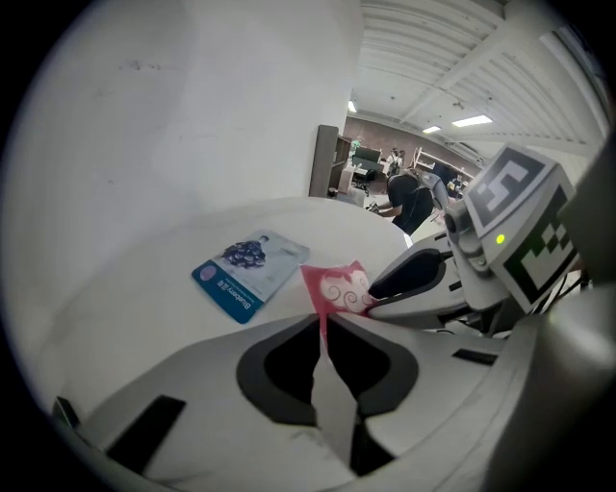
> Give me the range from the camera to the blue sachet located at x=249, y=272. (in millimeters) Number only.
185
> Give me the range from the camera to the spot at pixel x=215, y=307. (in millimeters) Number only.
140
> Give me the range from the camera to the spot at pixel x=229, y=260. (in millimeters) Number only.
192
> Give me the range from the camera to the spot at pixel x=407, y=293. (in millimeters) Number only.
113
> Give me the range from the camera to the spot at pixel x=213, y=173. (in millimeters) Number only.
304
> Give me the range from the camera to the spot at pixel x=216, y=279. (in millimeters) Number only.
166
